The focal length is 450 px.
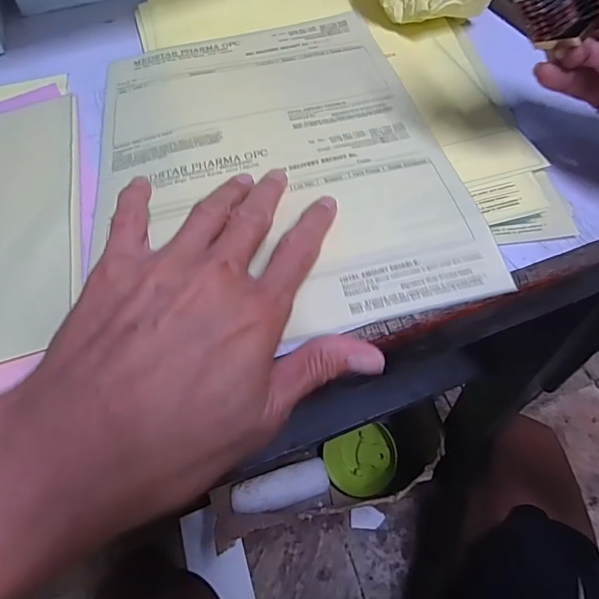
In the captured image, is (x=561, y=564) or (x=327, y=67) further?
(x=561, y=564)

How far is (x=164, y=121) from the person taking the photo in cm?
30.3

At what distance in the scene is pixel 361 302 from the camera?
0.22 m

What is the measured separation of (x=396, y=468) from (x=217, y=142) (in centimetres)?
78.9

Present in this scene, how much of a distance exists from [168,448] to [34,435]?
40 mm

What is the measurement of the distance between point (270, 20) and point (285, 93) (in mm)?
107

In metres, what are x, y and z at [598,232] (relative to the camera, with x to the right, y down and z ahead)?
(0.161, -0.037, 0.233)

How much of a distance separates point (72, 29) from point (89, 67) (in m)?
0.08

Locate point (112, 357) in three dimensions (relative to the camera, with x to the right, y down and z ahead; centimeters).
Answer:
(-6.3, 1.8, 15.9)

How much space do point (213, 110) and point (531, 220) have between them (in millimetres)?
217

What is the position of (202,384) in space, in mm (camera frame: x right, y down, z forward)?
(-33, 28, 164)

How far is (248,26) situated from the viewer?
1.179ft

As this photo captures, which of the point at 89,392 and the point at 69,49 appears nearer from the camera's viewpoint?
the point at 89,392

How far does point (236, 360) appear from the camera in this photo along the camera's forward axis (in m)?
0.17

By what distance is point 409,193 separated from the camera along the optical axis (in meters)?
0.25

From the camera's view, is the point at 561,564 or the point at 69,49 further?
the point at 561,564

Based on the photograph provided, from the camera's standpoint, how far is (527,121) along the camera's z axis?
11.19 inches

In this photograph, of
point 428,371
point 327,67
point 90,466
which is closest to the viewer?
point 90,466

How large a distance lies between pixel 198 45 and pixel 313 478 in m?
0.77

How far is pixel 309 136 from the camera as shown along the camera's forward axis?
280 mm

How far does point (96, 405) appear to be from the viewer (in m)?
0.15

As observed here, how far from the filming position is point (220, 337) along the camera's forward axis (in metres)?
0.17

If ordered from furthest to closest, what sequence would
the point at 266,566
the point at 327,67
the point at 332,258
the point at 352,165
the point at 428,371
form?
the point at 266,566 → the point at 428,371 → the point at 327,67 → the point at 352,165 → the point at 332,258
